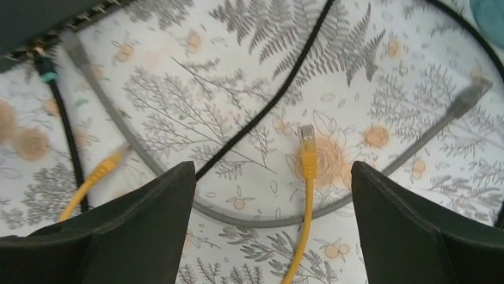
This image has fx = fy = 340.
Right or left — which way should the gripper go to back away from the teal collar near 47,76?
Answer: right
Is the Euclidean distance from the gripper fingertips to the grey plug near 73,44 at most 10 cm? (Y/N)
Answer: N
